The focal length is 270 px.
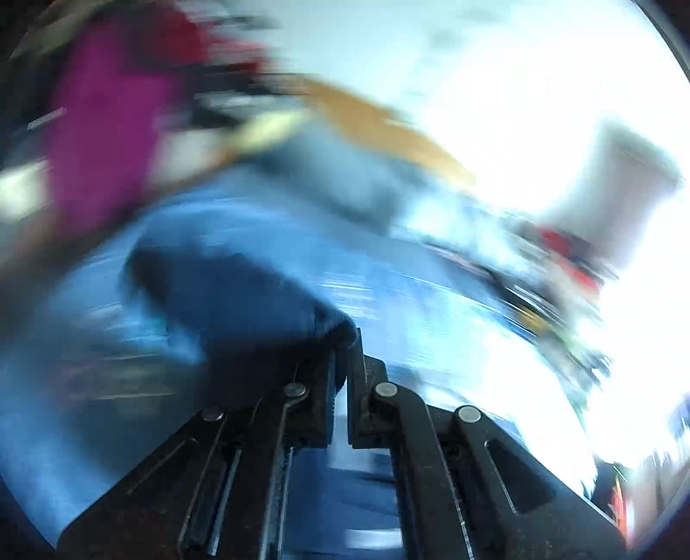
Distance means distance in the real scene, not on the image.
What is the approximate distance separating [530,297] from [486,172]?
905 millimetres

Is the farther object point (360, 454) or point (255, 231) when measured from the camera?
point (255, 231)

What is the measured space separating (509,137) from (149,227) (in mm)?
2074

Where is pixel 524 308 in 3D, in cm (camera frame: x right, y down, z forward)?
(108.2, 20.3, 126.9)

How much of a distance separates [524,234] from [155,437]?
2.35 metres

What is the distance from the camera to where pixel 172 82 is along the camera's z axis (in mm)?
540

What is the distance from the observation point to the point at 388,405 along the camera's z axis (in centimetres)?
7.4

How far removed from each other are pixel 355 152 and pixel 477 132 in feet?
3.32

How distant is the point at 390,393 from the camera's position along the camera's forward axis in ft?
0.25

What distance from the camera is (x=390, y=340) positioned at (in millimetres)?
510

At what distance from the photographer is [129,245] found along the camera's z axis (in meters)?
0.35

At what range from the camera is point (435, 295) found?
2.648ft

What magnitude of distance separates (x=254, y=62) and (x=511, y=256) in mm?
1759

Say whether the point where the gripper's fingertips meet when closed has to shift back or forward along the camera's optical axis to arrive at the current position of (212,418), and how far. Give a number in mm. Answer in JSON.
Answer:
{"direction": "back", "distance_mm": 64}

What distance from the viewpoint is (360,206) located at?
3.316 feet

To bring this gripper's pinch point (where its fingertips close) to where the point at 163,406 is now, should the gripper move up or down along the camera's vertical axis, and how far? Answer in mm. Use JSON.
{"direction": "down", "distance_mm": 103}

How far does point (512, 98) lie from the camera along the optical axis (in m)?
1.25

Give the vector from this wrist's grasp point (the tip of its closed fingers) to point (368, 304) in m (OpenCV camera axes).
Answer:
(0.064, 0.033, 0.449)

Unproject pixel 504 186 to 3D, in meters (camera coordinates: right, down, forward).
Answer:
(1.223, -0.651, 1.612)

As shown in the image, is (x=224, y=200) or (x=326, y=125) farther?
(x=326, y=125)

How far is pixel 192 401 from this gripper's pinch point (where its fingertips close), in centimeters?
21.2

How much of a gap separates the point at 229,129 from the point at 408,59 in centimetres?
114.6

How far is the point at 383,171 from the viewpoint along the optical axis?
41.10 inches

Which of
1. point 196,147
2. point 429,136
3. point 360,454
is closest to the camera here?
point 360,454

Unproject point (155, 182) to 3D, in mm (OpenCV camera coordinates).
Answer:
(-698, -345, 773)

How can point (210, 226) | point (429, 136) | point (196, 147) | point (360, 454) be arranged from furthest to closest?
1. point (429, 136)
2. point (196, 147)
3. point (210, 226)
4. point (360, 454)
